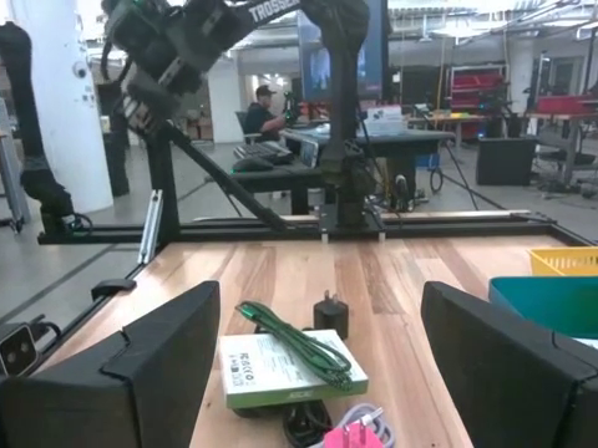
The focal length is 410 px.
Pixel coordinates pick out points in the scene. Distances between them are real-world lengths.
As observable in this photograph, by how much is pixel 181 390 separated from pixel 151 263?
66.1 centimetres

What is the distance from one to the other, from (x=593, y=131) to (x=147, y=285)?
491.5cm

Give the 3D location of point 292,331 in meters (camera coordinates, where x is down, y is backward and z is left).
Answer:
(0.100, -0.373, 0.007)

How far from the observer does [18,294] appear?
247.1cm

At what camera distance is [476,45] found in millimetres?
4493

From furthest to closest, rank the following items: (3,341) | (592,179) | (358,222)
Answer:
(592,179)
(358,222)
(3,341)

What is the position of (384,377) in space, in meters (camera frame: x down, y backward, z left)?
(0.147, -0.387, -0.081)

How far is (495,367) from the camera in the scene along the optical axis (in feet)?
0.253

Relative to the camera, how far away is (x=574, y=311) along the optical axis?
43.6 cm

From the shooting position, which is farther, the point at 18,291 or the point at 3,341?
the point at 18,291

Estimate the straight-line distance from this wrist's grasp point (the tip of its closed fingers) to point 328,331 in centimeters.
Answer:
30.8

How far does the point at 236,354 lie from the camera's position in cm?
34.9

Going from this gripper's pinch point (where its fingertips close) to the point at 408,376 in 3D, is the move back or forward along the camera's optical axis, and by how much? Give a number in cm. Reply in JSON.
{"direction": "forward", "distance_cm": 27.9}

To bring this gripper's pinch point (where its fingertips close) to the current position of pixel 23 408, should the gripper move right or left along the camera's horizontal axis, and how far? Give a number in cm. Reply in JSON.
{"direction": "left", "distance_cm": 3.2}

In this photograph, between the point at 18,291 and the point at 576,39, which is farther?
the point at 576,39

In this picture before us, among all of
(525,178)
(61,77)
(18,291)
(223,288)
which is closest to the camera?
(223,288)

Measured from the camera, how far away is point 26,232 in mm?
3780

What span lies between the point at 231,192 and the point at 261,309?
403mm

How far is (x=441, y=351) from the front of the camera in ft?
0.317

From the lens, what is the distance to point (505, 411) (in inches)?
2.94

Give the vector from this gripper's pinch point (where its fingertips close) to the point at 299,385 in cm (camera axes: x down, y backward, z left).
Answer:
(10.8, -20.7, 0.6)

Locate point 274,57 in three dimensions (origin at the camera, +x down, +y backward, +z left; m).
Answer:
(-1.706, -4.149, 0.253)

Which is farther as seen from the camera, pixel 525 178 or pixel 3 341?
pixel 525 178

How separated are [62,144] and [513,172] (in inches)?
175.52

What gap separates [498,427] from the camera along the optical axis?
0.077 meters

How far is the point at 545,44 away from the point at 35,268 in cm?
534.7

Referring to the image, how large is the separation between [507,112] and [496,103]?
0.173 m
